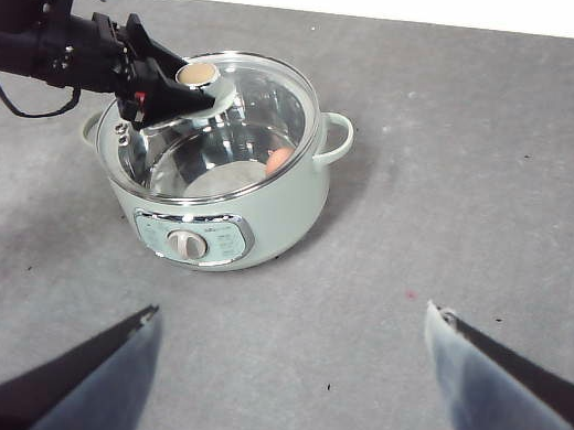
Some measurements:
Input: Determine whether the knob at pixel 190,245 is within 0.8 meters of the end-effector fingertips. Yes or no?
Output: Yes
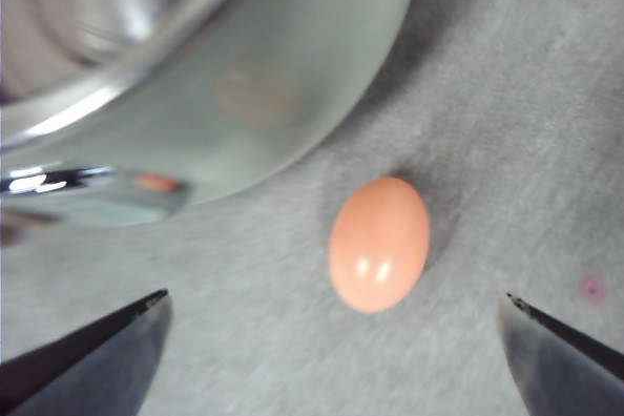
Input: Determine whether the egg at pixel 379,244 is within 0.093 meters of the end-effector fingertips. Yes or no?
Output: Yes
